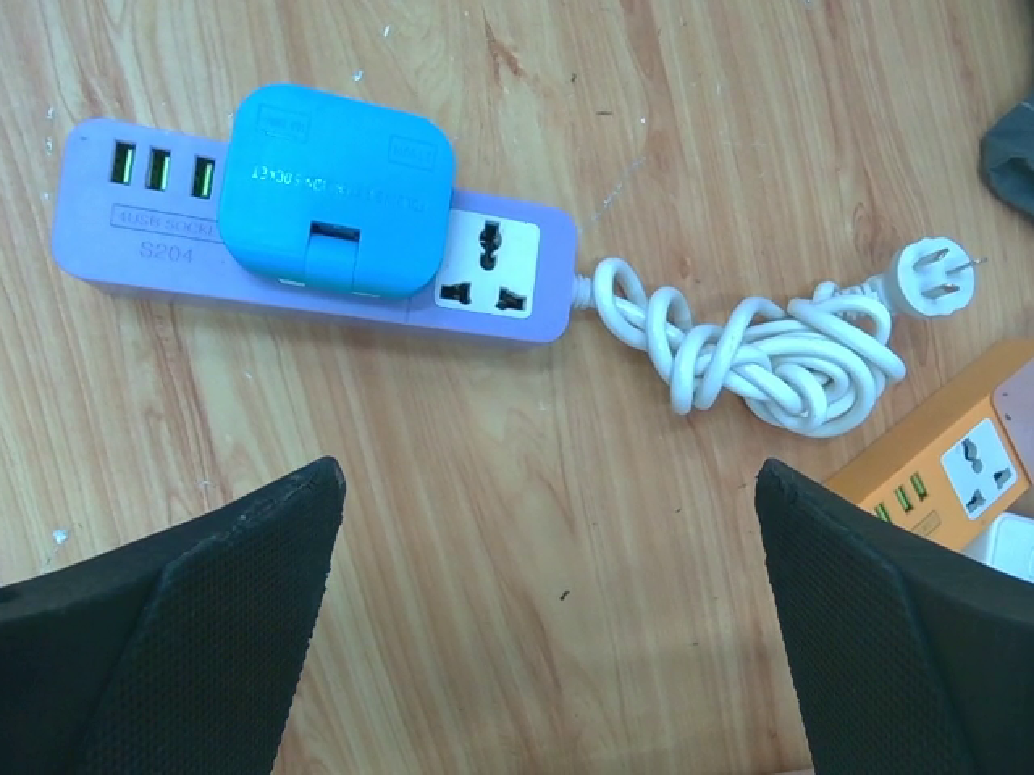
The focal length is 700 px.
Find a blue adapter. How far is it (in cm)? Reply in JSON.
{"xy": [336, 189], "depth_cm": 20.8}
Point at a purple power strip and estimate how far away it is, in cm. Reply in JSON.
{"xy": [136, 234], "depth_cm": 20.5}
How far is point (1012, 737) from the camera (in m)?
0.06
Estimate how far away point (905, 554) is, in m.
0.09
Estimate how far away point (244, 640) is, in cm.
10.4
